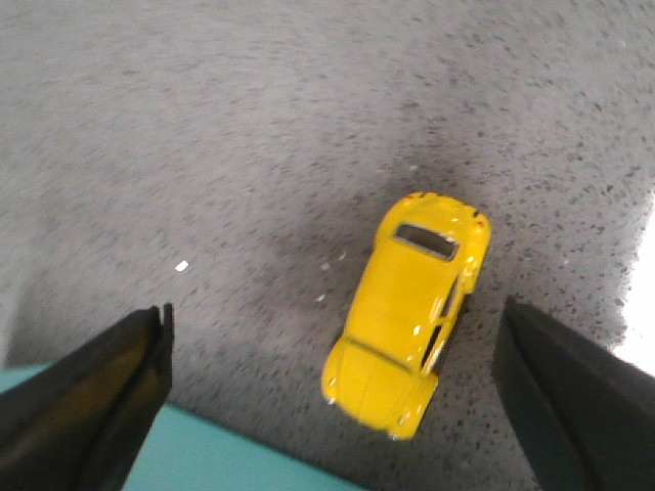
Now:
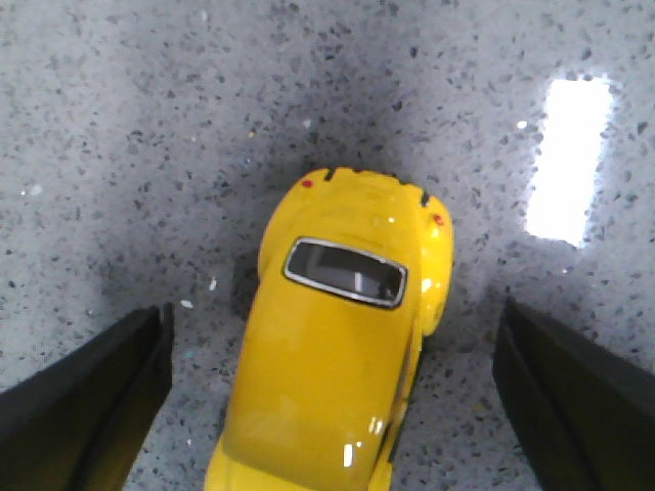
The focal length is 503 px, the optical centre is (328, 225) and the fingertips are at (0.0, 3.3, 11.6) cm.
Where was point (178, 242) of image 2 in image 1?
[327, 229]
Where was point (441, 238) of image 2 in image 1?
[481, 234]
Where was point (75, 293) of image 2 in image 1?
[260, 253]
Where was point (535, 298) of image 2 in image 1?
[539, 283]
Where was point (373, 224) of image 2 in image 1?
[443, 220]
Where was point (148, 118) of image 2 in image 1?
[323, 156]
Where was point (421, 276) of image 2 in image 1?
[466, 247]
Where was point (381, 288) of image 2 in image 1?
[443, 252]
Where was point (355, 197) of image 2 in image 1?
[435, 206]
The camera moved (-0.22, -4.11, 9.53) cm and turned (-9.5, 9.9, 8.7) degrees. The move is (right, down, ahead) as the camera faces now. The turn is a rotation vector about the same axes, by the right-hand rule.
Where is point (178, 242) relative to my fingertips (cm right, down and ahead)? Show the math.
Match in image 1: (327, 229)
Lens distortion: small
With the camera's turn undone = (327, 229) rotated by (9.5, -9.9, -8.7) degrees = (233, 151)
Disparity in y = 151 - 242 = -91 px
Pixels from centre = 151 - 225 = -74 px
Depth = (focal length × move down - pixels from centre × move ahead) / disparity = (503 × (-4.11) - (-74) × 9.53) / (-91) = (-2067.33 - (-705.22)) / (-91) = -1362.11 / (-91) = 15.0 cm
Right of the camera = (x - centre x) × depth / focal length = (178 - 328) × 15.0 / 503 = -4.5 cm
Down from the camera = (y - centre y) × depth / focal length = (242 - 225) × 15.0 / 503 = 0.5 cm
From the fingertips = (right, down, depth) - fingertips = (-4.5, 0.5, 15.0) - (0.0, 3.3, 11.6) = (-4.5, -2.8, 3.4) cm
Between the fingers? no
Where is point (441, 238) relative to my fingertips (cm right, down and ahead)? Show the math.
Match in image 1: (481, 234)
Lens distortion: small
With the camera's turn undone = (481, 234) rotated by (9.5, -9.9, -8.7) degrees = (385, 135)
Disparity in y = 135 - 238 = -103 px
Pixels from centre = 135 - 225 = -90 px
Depth = (focal length × move down - pixels from centre × move ahead) / disparity = (503 × (-4.11) - (-90) × 9.53) / (-103) = (-2067.33 - (-857.7)) / (-103) = -1209.63 / (-103) = 11.7 cm
Right of the camera = (x - centre x) × depth / focal length = (441 - 328) × 11.7 / 503 = 2.6 cm
Down from the camera = (y - centre y) × depth / focal length = (238 - 225) × 11.7 / 503 = 0.3 cm
From the fingertips = (right, down, depth) - fingertips = (2.6, 0.3, 11.7) - (0.0, 3.3, 11.6) = (2.6, -3.0, 0.1) cm
Between the fingers? no
